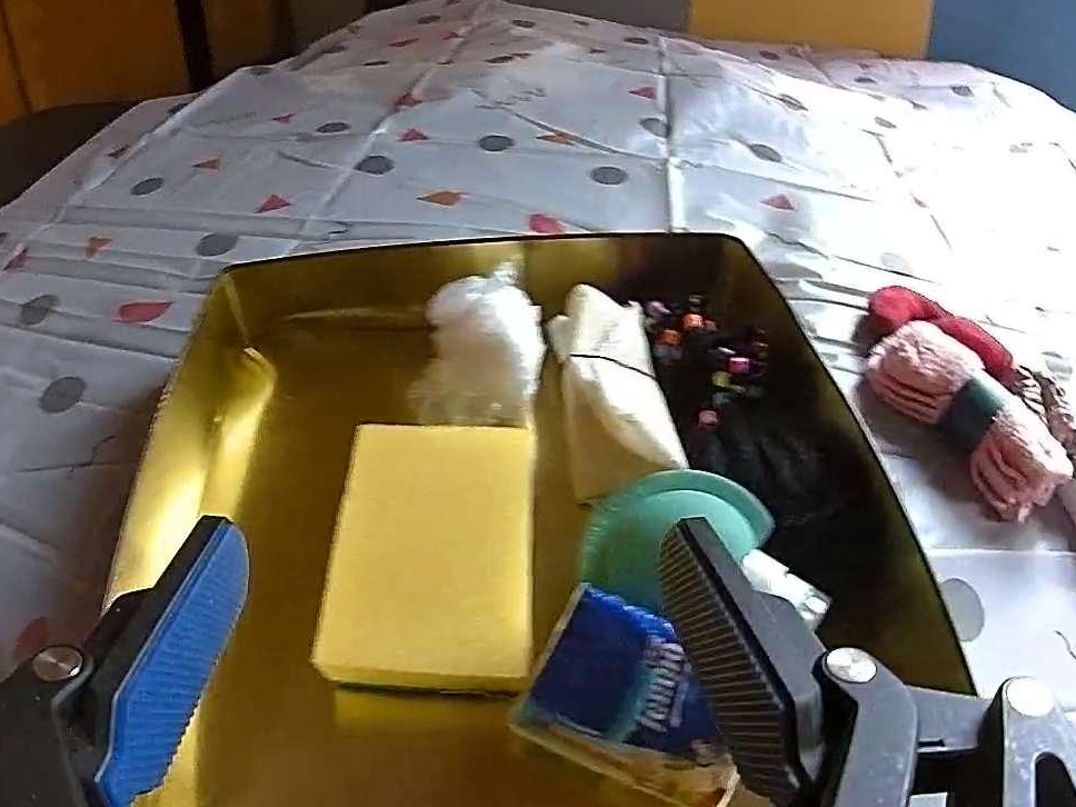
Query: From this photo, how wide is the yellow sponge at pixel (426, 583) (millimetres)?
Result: 70 millimetres
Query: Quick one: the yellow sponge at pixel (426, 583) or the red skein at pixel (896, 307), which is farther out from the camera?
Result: The more distant is the red skein.
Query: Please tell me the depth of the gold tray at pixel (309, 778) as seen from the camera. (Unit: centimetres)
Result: Maybe 19.5 centimetres.
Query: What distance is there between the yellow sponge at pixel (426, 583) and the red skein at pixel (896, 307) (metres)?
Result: Roughly 0.312 metres in a straight line.
